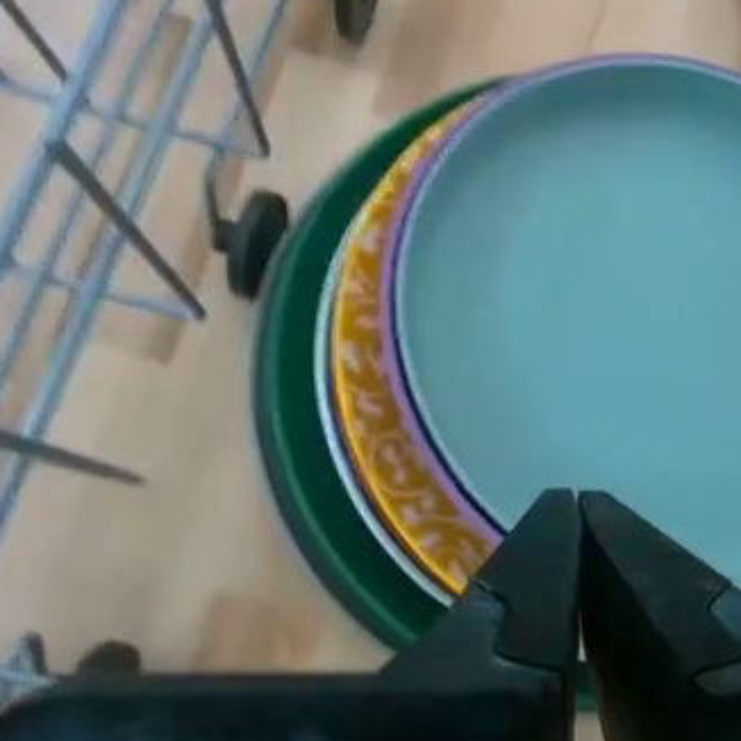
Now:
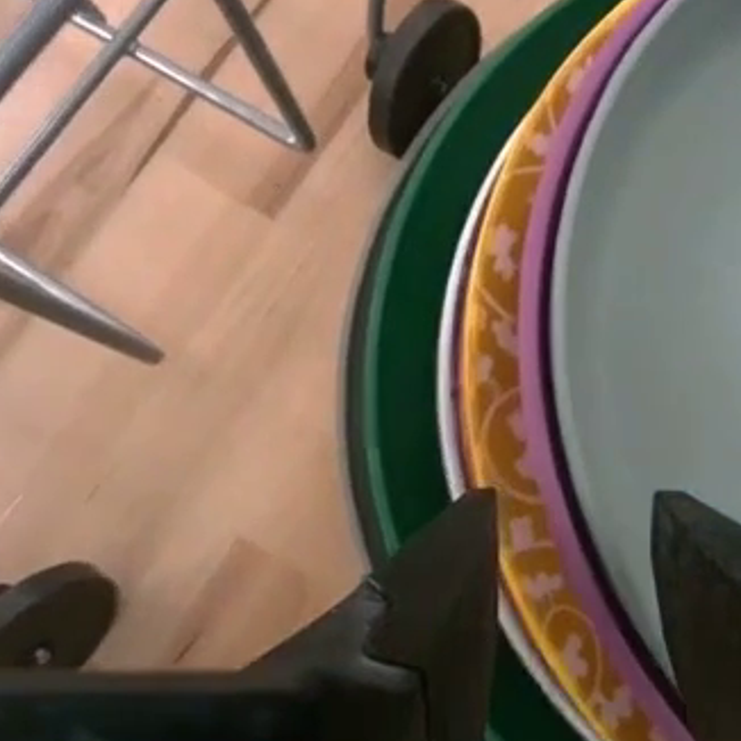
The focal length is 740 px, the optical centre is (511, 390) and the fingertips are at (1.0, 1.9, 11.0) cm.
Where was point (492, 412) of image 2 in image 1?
[372, 450]
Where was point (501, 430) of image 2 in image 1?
[380, 460]
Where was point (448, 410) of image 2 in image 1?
[342, 458]
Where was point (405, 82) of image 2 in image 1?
[251, 250]
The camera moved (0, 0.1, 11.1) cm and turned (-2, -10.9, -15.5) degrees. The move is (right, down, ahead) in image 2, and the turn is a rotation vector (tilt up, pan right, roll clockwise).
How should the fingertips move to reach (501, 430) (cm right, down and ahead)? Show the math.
Same point in image 1: (380, 460)
Lens distortion: small
Corrected for the turn = (380, 460) rotated by (2, 10.9, 15.5) degrees = (510, 415)
Shift in y = 415 - 430 = -15 px
Pixels from centre = 415 - 390 = 25 px
Depth = (focal length * move down - pixels from centre * move ahead) / shift = (740 * 0.1 - 25 * 11.1) / (-15) = (74 - 277.5) / (-15) = -203.5 / (-15) = 13.6 cm
Right of the camera = (x - centre x) * depth / focal length = (501 - 511) * 13.6 / 740 = -0.2 cm
Down from the camera = (y - centre y) * depth / focal length = (430 - 390) * 13.6 / 740 = 0.7 cm
From the fingertips = (right, down, depth) - fingertips = (-0.2, 0.7, 13.6) - (1.0, 1.9, 11.0) = (-1.2, -1.2, 2.6) cm
Is that point where the fingertips would close? no
